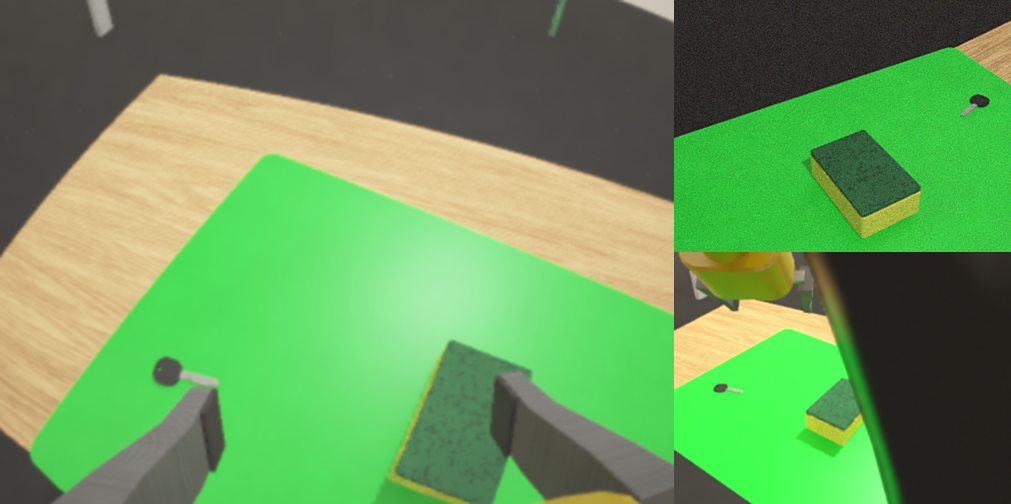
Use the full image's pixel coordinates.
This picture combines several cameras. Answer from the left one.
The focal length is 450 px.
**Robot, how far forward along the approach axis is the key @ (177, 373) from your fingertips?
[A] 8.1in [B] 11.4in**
[A] 8.1in

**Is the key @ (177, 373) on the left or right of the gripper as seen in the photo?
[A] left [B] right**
[A] left

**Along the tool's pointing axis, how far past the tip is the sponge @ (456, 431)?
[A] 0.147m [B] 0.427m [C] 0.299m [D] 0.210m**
[A] 0.147m

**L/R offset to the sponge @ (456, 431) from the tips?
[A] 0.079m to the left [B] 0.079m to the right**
[B] 0.079m to the right

